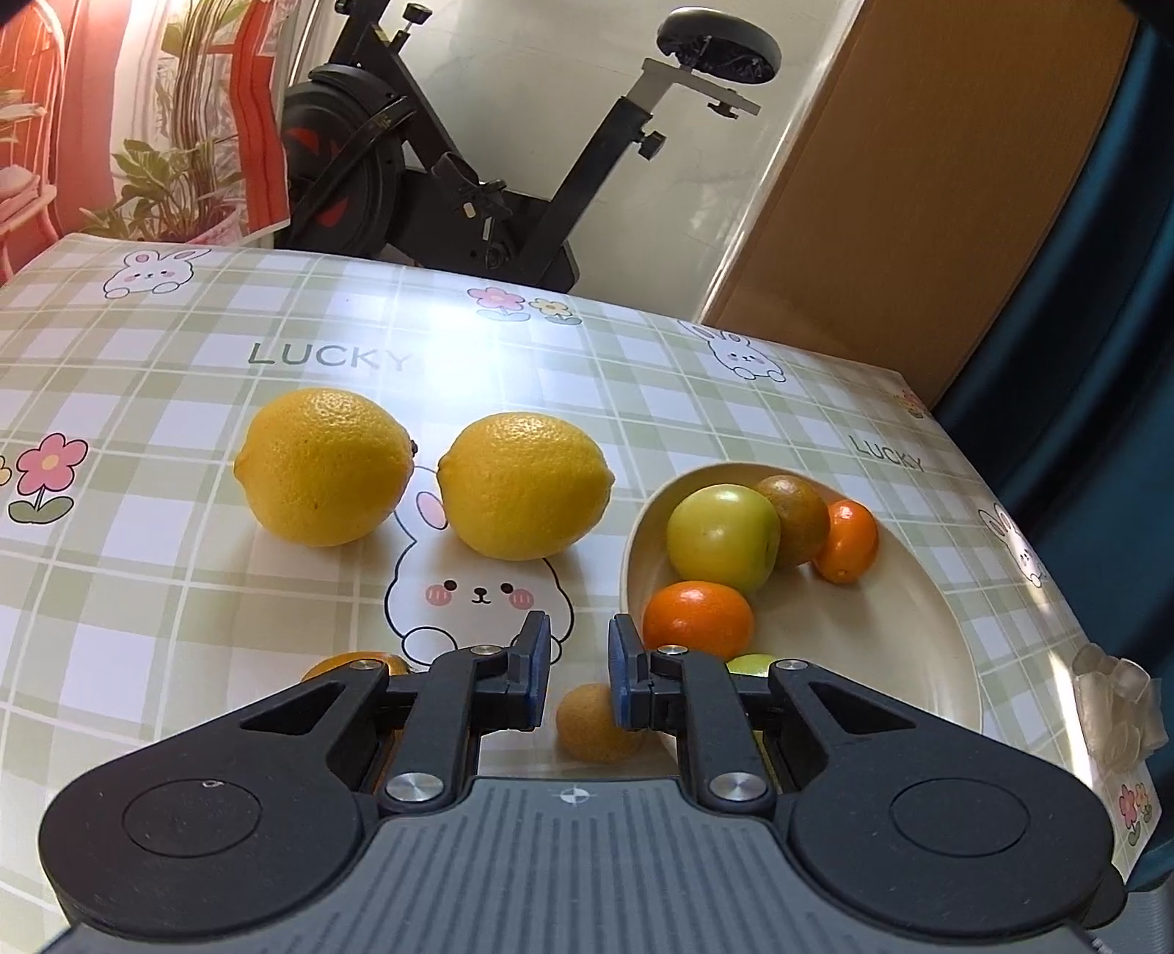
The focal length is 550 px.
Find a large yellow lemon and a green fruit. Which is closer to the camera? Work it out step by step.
Large yellow lemon: at (323, 461), depth ≈ 15.3 cm
Green fruit: at (723, 531), depth ≈ 19.7 cm
Depths: 15.3 < 19.7
Closer to the camera: large yellow lemon
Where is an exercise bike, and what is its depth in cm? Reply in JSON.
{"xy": [348, 124], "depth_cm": 79.2}
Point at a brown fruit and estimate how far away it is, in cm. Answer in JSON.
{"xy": [805, 521], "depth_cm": 22.2}
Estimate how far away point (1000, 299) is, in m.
0.462
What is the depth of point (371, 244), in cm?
96.6
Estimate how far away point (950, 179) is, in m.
0.407
